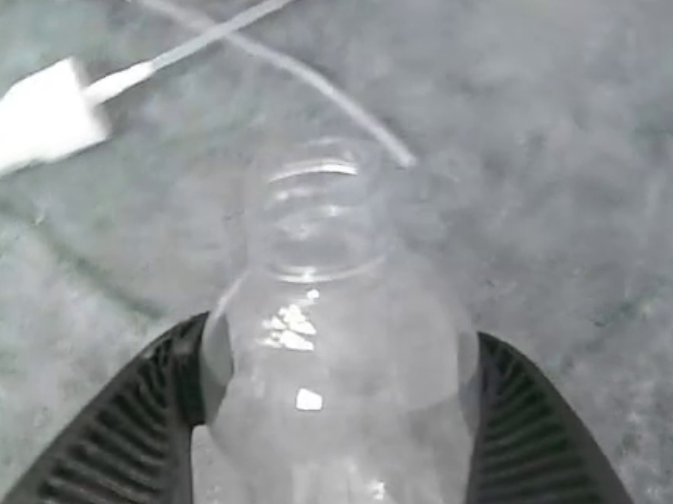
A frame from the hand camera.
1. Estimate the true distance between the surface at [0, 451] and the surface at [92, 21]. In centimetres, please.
12.7 cm
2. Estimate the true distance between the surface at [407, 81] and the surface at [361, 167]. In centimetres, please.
3.0 cm
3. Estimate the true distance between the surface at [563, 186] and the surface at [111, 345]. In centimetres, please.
14.5 cm
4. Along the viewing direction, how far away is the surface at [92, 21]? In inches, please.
8.2 in
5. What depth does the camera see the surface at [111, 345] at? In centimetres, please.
20.9 cm
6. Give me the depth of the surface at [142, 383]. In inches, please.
4.4 in
